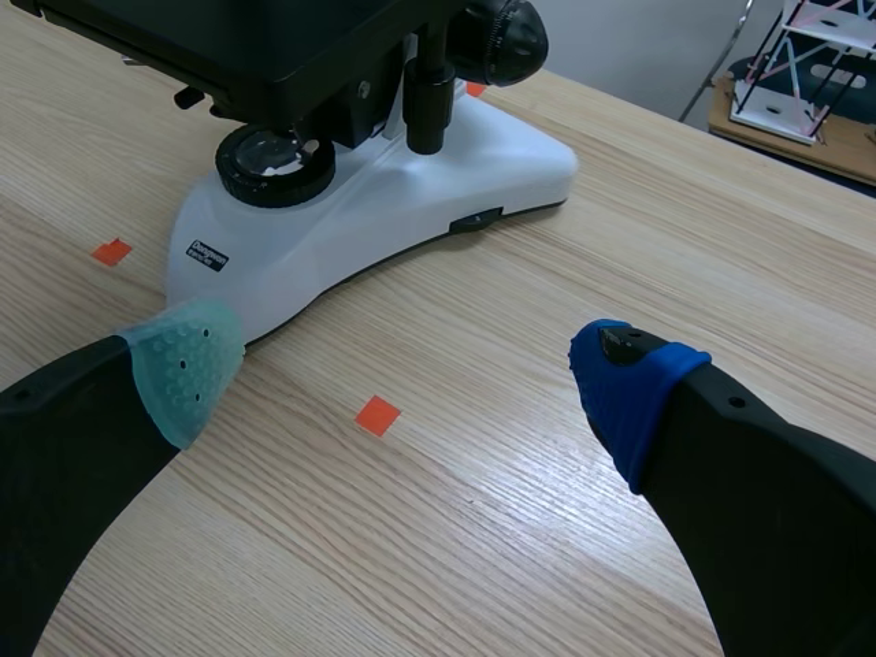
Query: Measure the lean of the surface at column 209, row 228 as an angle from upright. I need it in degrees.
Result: 65
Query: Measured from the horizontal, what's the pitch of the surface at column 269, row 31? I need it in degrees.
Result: 4
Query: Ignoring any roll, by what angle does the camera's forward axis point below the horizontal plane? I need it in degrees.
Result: 56
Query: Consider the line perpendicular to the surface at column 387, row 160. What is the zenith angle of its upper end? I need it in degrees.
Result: 23
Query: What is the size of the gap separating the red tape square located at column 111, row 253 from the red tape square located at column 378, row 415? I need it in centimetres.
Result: 19.6
